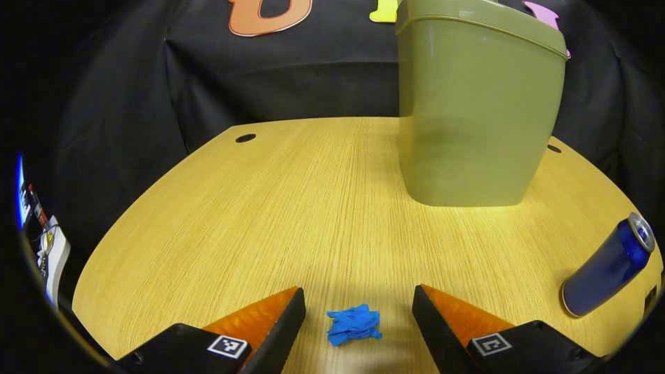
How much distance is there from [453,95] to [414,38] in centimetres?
7.2

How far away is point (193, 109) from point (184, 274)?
2.257 ft

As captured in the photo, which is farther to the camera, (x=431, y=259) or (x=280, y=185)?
(x=280, y=185)

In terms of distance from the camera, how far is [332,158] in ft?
1.176

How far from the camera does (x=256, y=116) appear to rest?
0.649 metres

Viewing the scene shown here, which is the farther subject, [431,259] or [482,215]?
[482,215]

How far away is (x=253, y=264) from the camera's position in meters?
0.193

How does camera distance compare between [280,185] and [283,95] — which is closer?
[280,185]

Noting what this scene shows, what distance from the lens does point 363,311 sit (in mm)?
136

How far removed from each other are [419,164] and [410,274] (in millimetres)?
127

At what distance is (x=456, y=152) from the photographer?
0.195 meters

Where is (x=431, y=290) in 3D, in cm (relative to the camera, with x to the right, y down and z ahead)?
(6.3, 7.6, 12.2)

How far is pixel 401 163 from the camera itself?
0.301 meters

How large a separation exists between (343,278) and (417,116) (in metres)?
0.180

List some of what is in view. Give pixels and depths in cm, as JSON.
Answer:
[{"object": "wooden desk", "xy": [308, 205], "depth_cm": 26.1}, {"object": "olive garbage bin", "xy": [475, 98], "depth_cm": 15.7}, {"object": "small blue crumpled paper", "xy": [353, 323], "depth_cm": 12.7}]

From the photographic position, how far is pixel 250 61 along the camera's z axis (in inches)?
21.45

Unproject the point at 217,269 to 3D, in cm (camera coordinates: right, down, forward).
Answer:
(-11.8, 8.9, 18.9)

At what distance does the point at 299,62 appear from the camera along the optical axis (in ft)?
1.803
